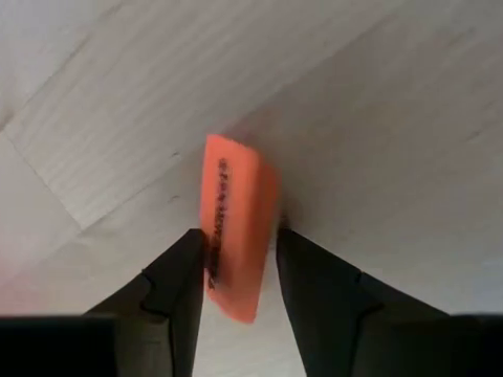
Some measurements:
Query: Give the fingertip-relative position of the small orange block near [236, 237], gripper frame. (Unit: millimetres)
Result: left: 4; up: 8; back: 10
